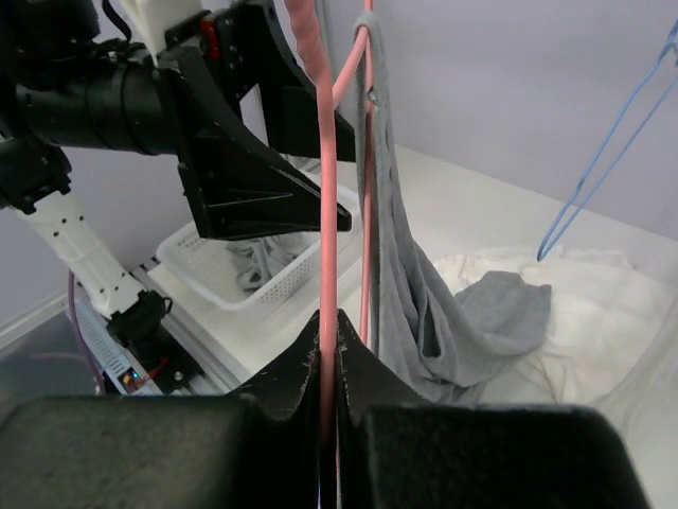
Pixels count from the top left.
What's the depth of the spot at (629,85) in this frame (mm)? 680
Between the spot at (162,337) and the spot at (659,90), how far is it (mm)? 915
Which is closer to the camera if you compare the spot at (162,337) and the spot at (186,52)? spot at (186,52)
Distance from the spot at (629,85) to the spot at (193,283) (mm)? 800
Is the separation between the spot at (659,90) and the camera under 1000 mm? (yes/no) yes
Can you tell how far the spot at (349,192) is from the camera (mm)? 829
